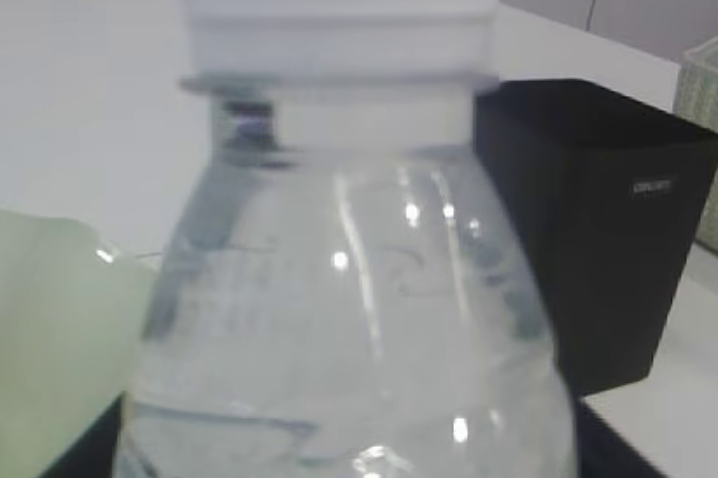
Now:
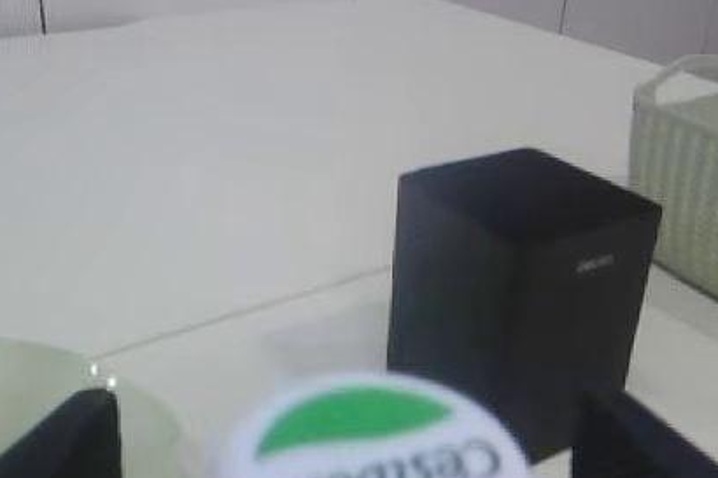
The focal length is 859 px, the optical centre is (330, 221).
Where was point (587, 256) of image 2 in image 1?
[646, 178]
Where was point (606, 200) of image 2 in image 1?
[667, 126]
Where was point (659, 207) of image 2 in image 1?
out of view
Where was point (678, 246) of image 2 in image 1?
out of view
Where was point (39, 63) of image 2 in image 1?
[55, 4]
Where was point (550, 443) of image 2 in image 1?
[580, 388]
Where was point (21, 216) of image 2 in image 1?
[26, 130]
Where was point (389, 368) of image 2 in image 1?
hidden
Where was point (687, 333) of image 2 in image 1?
out of view
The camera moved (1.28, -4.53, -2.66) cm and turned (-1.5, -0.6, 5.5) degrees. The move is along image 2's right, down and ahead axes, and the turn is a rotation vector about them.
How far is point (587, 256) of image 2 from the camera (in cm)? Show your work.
Match in image 1: (646, 178)
Lens distortion: small
Without the rotation = (646, 178) rotated by (1.5, 0.6, -5.5) degrees = (650, 125)
Shift in y = 125 - 256 = -131 px
Pixels from centre = 125 - 221 = -96 px
Depth = (focal length * move down - pixels from centre * move ahead) / shift = (859 * (-4.53) - (-96) * (-2.66)) / (-131) = (-3891.27 - 255.36) / (-131) = -4146.63 / (-131) = 31.7 cm
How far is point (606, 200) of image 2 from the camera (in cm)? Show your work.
Match in image 1: (667, 126)
Lens distortion: small
Without the rotation = (667, 126) rotated by (1.5, 0.6, -5.5) degrees = (667, 70)
Shift in y = 70 - 200 = -130 px
Pixels from centre = 70 - 221 = -151 px
Depth = (focal length * move down - pixels from centre * move ahead) / shift = (859 * (-4.53) - (-151) * (-2.66)) / (-130) = (-3891.27 - 401.66) / (-130) = -4292.93 / (-130) = 33.0 cm
